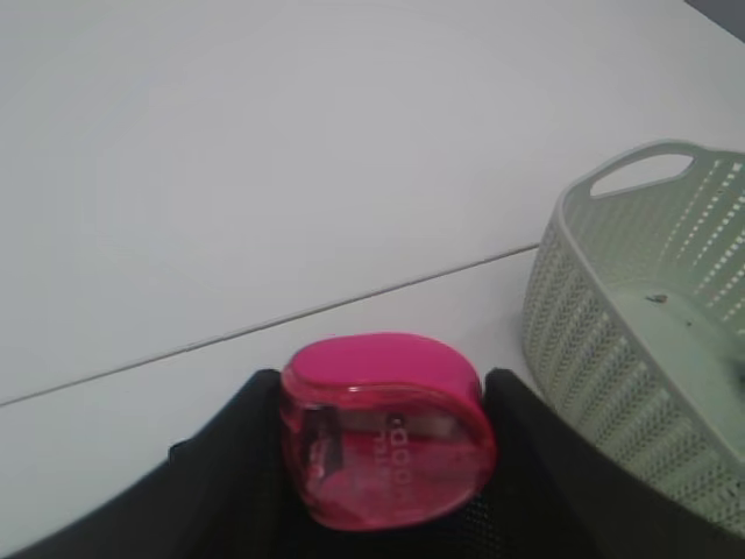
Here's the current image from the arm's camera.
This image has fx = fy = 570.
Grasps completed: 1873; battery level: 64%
Estimate the straight-line distance from the gripper tips to the pink pencil sharpener located at (384, 425).
0.018 meters
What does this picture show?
A dark gripper holds a shiny pink object with lettering on it above a white surface, next to a pale green perforated basket.
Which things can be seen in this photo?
A shiny pink object held by dark gripper fingers, a pale green basket and a white surface are in view.
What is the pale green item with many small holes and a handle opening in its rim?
A plastic basket
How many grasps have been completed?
1873 grasps have been completed.
